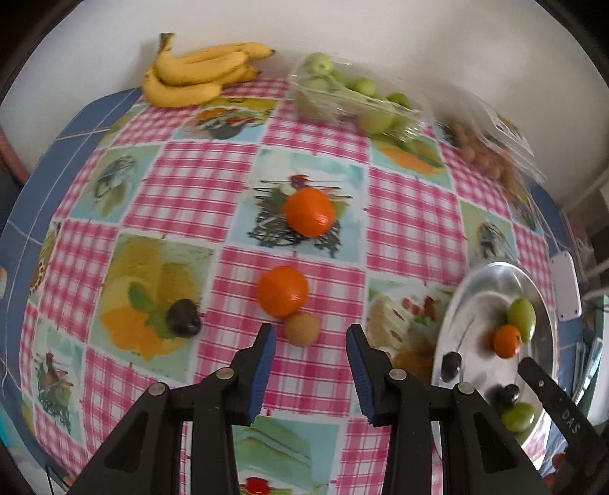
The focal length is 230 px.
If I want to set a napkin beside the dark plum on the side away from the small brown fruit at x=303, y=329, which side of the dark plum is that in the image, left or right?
Left.
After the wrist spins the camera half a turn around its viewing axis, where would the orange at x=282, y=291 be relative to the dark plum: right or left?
Left.
